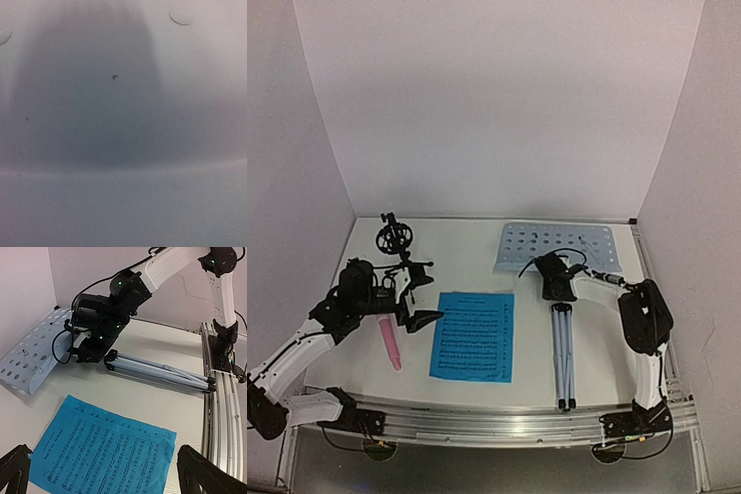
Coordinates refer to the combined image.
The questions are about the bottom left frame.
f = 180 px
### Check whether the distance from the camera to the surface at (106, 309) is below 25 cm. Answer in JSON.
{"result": false}

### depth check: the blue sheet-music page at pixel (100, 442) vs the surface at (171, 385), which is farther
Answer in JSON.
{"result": "surface at (171, 385)"}

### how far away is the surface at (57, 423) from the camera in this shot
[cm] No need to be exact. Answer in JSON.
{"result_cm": 40}

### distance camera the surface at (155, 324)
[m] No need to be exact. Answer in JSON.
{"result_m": 0.74}

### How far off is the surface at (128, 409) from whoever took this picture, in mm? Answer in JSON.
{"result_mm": 445}

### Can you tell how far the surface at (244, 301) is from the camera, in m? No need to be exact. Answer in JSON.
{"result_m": 0.61}

